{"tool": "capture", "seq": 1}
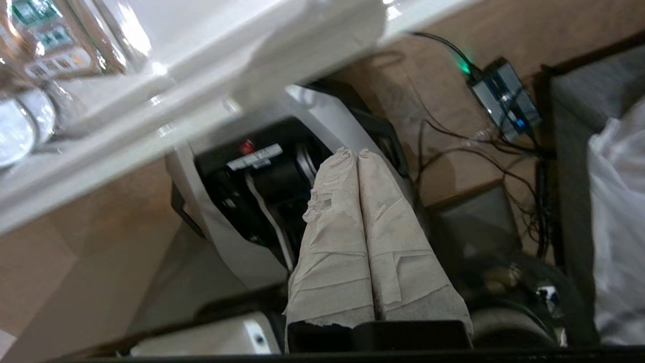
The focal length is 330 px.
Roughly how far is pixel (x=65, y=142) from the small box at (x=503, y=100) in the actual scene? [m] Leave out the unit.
0.962
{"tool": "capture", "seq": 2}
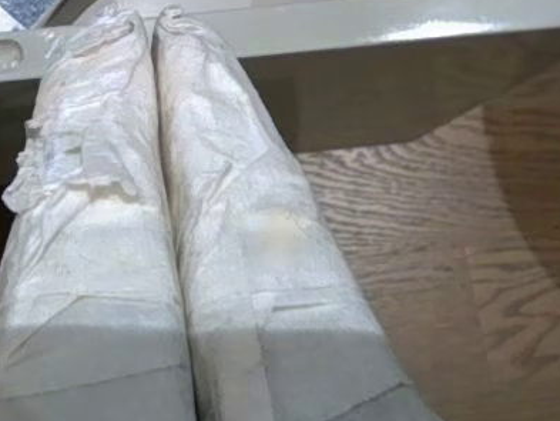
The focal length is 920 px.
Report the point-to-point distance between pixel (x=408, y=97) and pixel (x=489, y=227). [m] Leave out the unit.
0.536
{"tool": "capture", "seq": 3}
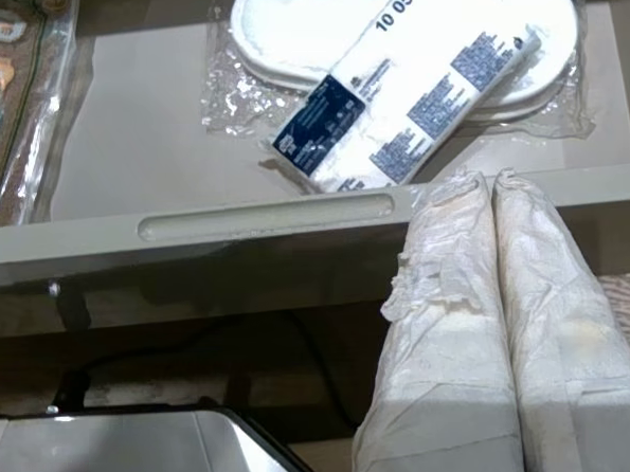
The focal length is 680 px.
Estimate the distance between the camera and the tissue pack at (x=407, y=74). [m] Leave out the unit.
0.459
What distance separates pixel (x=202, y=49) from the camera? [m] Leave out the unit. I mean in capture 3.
0.574
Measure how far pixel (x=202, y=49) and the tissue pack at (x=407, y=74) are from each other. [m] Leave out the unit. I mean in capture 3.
0.194
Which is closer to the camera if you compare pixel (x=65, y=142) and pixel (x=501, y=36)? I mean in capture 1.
pixel (x=65, y=142)
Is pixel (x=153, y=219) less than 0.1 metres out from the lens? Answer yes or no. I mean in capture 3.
no
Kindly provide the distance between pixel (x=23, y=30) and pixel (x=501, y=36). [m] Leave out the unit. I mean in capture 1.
0.902
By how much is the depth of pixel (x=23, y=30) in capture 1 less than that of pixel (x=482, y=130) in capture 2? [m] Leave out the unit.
0.513
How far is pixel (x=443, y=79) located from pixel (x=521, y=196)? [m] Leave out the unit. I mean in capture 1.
0.462
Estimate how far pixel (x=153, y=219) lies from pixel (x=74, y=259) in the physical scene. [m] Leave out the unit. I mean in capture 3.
0.042
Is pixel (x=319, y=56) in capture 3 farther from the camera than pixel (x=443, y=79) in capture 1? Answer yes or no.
no
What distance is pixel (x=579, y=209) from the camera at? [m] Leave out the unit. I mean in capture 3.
0.289
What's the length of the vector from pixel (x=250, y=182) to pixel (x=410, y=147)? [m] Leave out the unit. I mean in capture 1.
0.487
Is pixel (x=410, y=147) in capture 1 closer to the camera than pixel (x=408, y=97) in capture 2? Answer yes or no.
no
